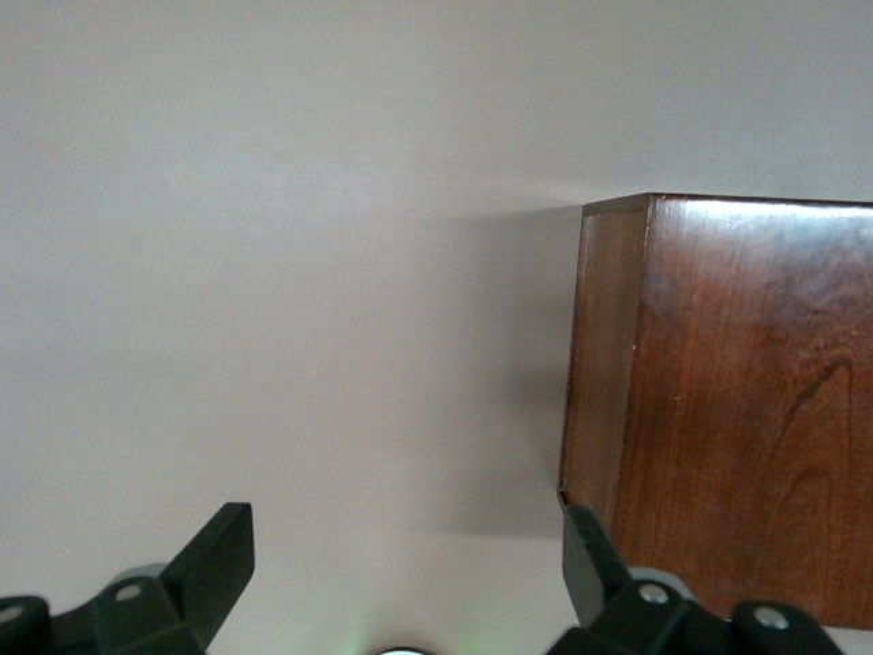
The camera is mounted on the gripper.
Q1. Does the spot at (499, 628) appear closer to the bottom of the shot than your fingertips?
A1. yes

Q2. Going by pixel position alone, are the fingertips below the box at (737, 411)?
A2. yes

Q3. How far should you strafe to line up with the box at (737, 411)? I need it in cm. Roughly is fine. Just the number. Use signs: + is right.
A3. 24

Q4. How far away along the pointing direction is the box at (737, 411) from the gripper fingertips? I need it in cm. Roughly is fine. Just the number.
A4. 24

